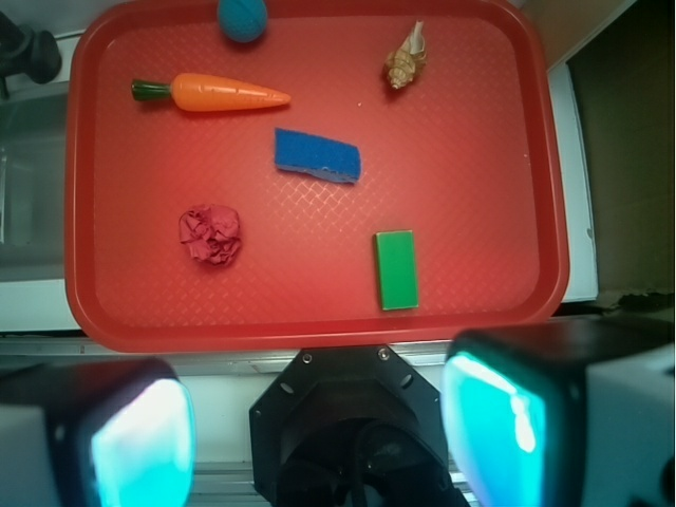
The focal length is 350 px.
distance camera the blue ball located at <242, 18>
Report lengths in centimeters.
I'd estimate 25.8 cm.

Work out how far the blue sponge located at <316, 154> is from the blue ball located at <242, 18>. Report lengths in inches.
Around 4.7 in, point to point.

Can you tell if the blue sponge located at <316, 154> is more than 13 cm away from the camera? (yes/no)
Yes.

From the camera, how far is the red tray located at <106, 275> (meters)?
Depth: 0.272 m.

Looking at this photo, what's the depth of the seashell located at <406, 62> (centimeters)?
Around 26.3 cm.

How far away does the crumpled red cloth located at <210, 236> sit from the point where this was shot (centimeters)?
25.8 cm, roughly.

